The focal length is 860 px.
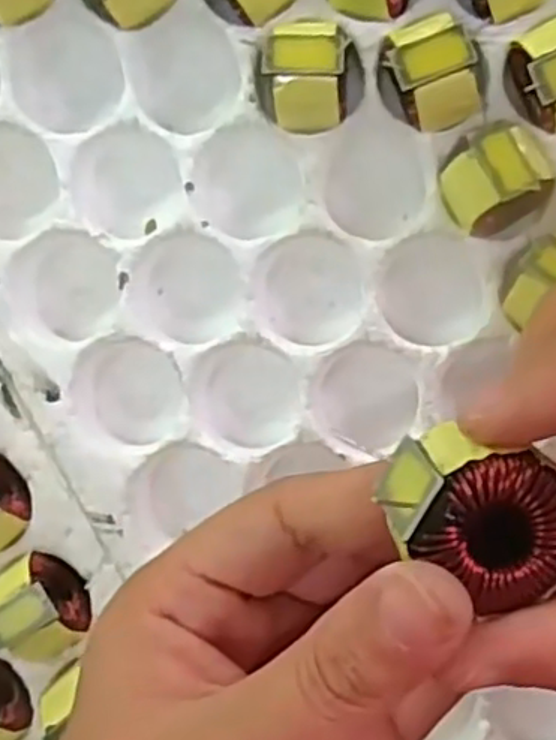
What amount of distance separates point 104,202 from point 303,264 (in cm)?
6.9

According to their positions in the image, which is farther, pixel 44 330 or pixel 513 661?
pixel 44 330

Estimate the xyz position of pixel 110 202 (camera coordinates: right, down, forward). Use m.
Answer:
(-0.055, -0.055, 0.294)

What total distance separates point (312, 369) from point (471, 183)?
2.89 inches

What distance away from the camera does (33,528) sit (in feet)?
0.918

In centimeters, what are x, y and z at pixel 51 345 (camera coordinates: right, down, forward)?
(-7.1, -0.7, 28.1)

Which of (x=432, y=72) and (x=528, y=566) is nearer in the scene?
(x=528, y=566)

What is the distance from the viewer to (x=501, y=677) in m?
0.139

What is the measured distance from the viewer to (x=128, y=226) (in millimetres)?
293

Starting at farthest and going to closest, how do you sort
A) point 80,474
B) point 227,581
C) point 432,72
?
point 80,474 > point 432,72 > point 227,581

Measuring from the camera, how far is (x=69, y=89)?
294mm

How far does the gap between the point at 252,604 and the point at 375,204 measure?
149 millimetres

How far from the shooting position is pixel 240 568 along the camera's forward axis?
0.171 meters

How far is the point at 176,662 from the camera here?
0.164 metres

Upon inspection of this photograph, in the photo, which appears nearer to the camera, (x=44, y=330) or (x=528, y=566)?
(x=528, y=566)

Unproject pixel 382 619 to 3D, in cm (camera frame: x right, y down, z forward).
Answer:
(1.7, 4.0, 13.7)

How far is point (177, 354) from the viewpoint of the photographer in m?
0.274

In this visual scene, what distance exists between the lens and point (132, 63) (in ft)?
0.920

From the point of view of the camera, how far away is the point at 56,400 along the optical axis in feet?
0.913

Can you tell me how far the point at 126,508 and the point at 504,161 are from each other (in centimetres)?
15.7

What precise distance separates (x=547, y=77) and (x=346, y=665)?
18.2 centimetres

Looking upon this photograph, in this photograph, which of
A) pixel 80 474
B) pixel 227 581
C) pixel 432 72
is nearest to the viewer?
pixel 227 581

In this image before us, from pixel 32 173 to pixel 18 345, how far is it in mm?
64
